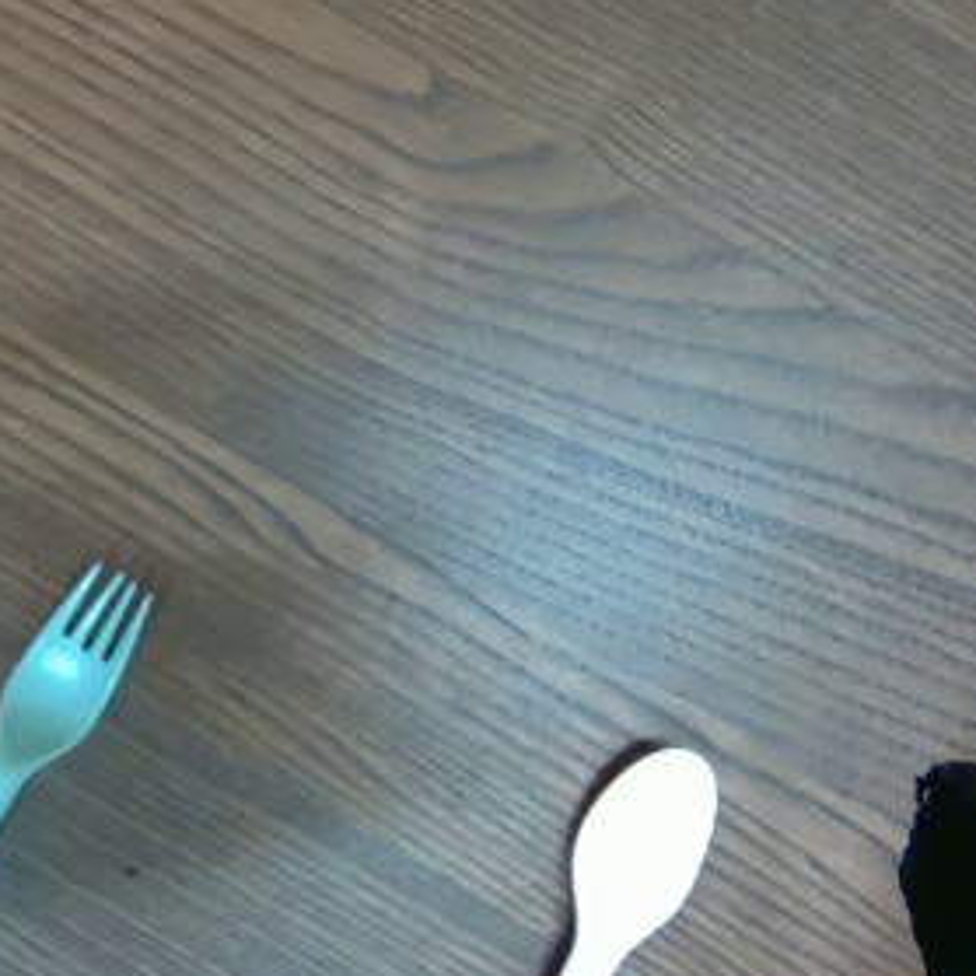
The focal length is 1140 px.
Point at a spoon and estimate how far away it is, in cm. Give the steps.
Position in the image: (648, 827)
Opposite edges: (571, 873), (678, 909)
Span in pixels = √((678 - 571)² + (909 - 873)²) = 113 px
True span ≈ 3.0 cm
Distance = focal length × true span / span in pixels = 1140 × 3.0 / 113 = 30.3 cm
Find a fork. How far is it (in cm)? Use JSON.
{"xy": [71, 662], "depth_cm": 29.8}
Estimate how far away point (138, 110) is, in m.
0.321
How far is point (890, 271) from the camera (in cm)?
32.9
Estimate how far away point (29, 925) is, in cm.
29.8
